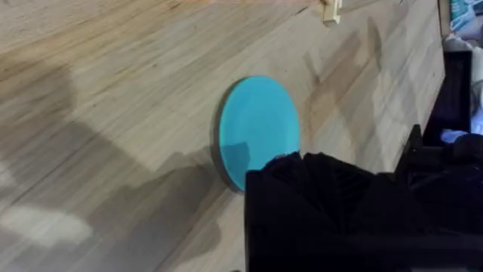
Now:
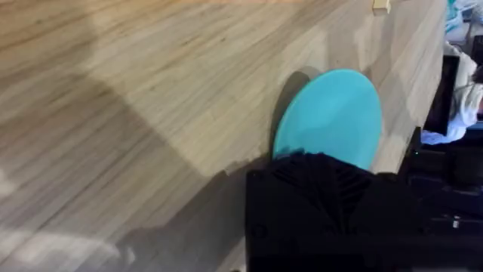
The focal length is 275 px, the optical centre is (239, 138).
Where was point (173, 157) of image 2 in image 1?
[118, 154]
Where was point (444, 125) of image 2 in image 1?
[467, 122]
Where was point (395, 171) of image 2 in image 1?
[392, 170]
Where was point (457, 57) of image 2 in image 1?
[470, 52]
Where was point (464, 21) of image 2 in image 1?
[477, 15]
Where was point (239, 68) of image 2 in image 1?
[174, 85]
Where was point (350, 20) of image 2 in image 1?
[296, 35]
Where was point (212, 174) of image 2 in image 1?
[157, 168]
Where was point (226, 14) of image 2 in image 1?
[155, 47]
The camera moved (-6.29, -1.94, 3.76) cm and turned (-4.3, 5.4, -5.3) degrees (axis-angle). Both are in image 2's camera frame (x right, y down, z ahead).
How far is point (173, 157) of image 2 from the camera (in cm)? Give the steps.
In image 1: (118, 154)
Lens distortion: small
Corrected for the turn = (118, 154) rotated by (4.3, -5.4, 5.3) degrees = (86, 121)
Disparity in x = 86 − 173 = -87 px
Pixels from centre = 86 − 239 = -153 px
Depth = (focal length × move right − pixels from centre × move ahead) ÷ disparity = (275 × (-6.29) − (-153) × 3.76) ÷ (-87) = (-1729.75 − (-575.28)) ÷ (-87) = -1154.47 ÷ (-87) = 13.3 cm
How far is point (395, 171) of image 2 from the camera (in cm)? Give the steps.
In image 1: (392, 170)
Lens distortion: small
Corrected for the turn = (392, 170) rotated by (4.3, -5.4, 5.3) degrees = (356, 160)
Disparity in x = 356 − 395 = -39 px
Pixels from centre = 356 − 239 = 117 px
Depth = (focal length × move right − pixels from centre × move ahead) ÷ disparity = (275 × (-6.29) − 117 × 3.76) ÷ (-39) = (-1729.75 − 439.92) ÷ (-39) = -2169.67 ÷ (-39) = 55.6 cm
